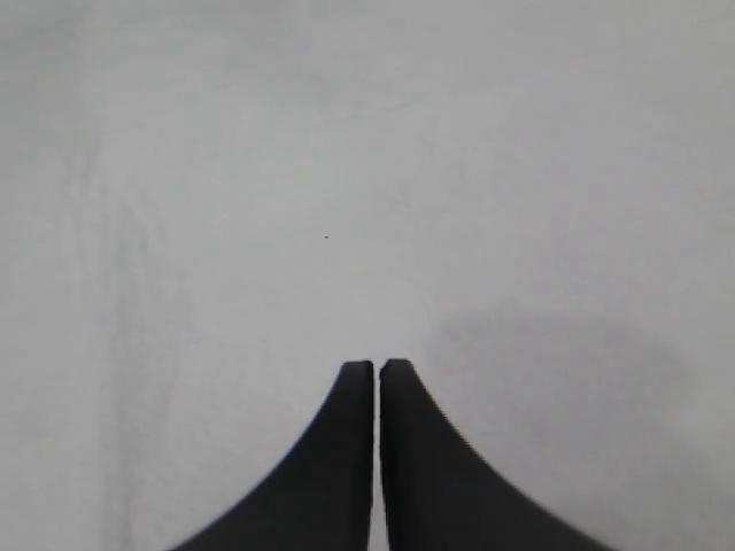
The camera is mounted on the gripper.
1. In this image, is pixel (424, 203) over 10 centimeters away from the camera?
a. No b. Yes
b
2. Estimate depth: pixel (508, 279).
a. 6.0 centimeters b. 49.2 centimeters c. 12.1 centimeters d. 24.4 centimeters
d
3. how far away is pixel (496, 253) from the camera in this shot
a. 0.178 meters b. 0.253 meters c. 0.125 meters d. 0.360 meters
b
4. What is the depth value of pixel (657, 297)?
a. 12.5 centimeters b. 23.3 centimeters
b
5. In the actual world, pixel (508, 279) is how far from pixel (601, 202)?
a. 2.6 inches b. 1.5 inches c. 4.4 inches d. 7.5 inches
a
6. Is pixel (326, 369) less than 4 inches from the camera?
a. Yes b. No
b
